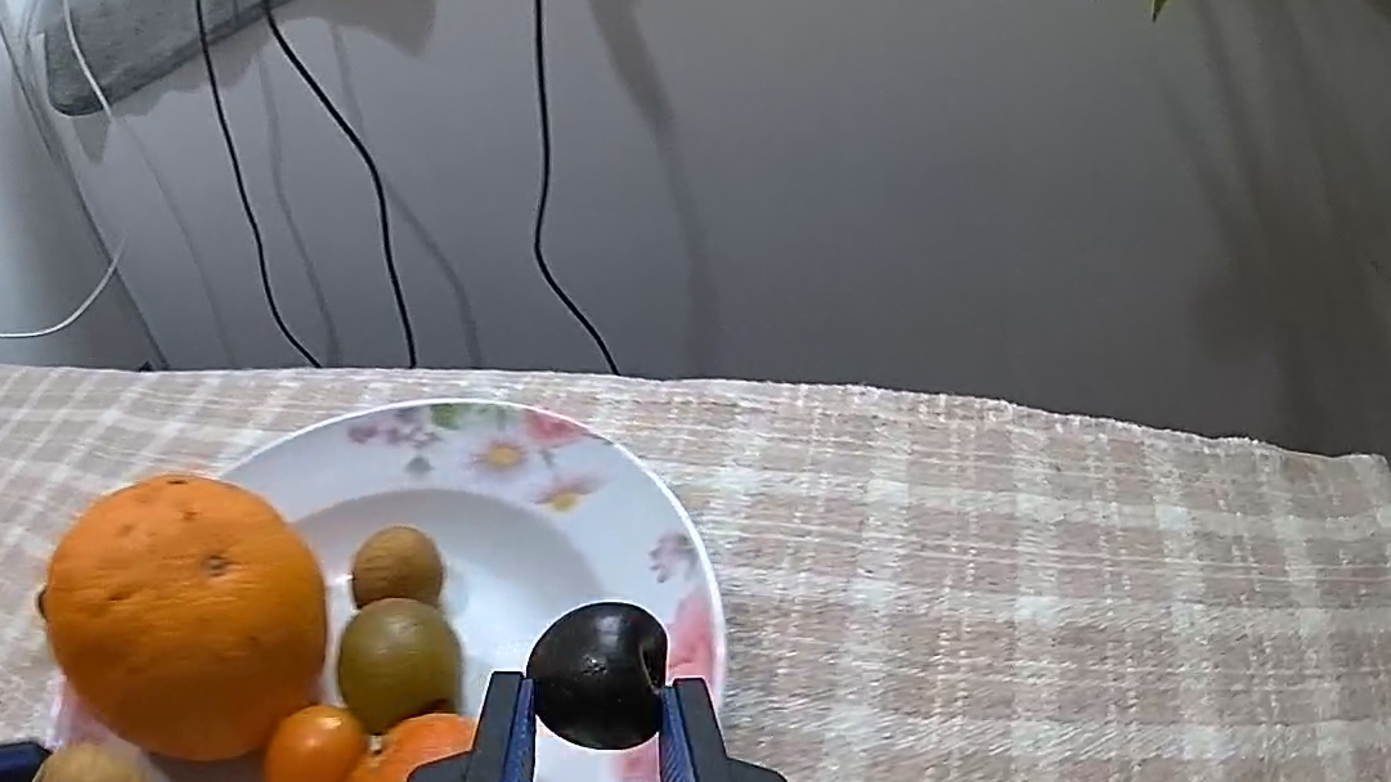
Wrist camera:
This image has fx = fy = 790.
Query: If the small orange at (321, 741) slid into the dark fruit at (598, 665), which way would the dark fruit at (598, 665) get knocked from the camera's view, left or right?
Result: Right
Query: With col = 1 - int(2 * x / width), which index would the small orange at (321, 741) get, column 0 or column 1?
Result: Column 1
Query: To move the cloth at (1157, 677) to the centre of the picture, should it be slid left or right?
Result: Left
